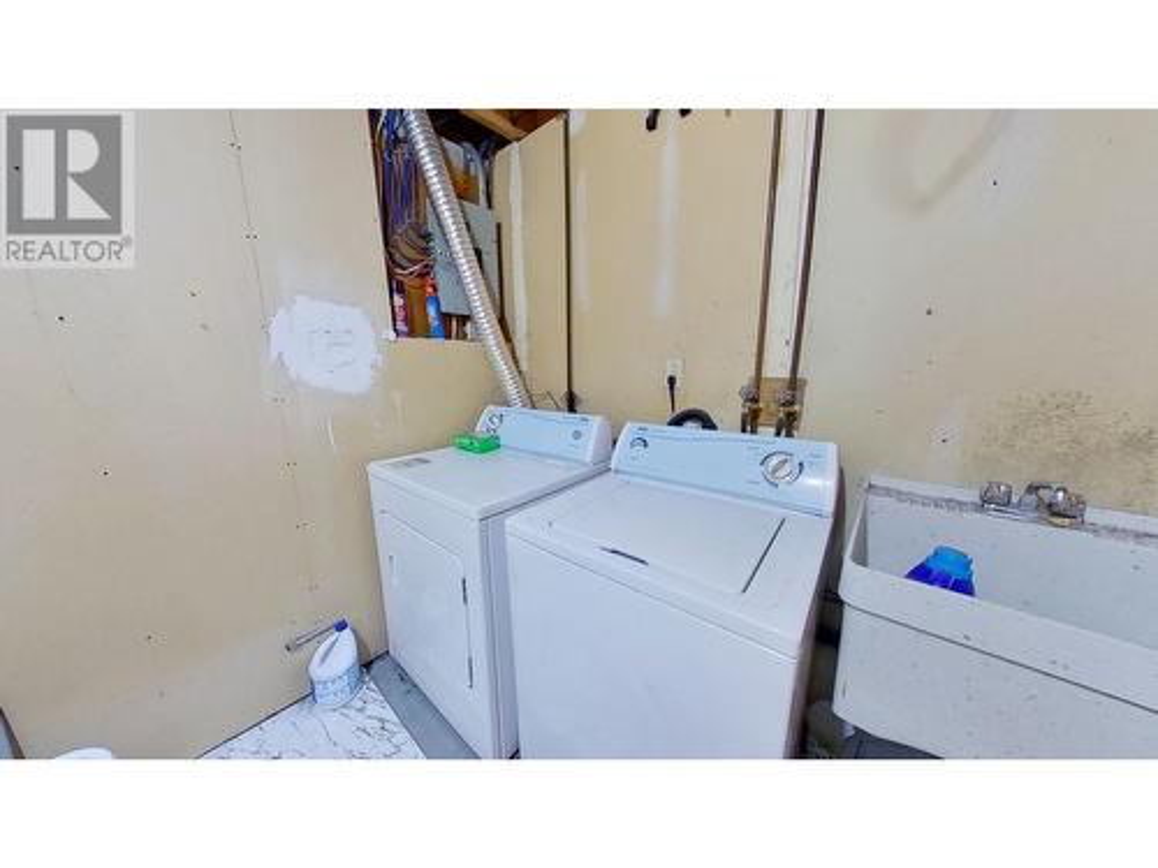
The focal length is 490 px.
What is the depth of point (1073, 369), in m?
1.10
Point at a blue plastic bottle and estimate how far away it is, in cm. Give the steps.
Position in the image: (946, 570)
Endpoints: (913, 568), (971, 577)
Size in the image = √((971 − 913)² + (577 − 568)²) = 59 px
Real size ≈ 11.8 cm
Depth = focal length × real size ÷ size in the image = 490 × 11.8 ÷ 59 = 98.0 cm
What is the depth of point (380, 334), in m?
1.66
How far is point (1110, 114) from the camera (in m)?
1.03
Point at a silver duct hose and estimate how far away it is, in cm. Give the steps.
Position in the image: (464, 255)
Endpoints: (411, 109), (517, 406)
Size in the image = √((517 − 411)² + (406 − 109)²) = 315 px
Real size ≈ 112.8 cm
Depth = focal length × real size ÷ size in the image = 490 × 112.8 ÷ 315 = 175.5 cm
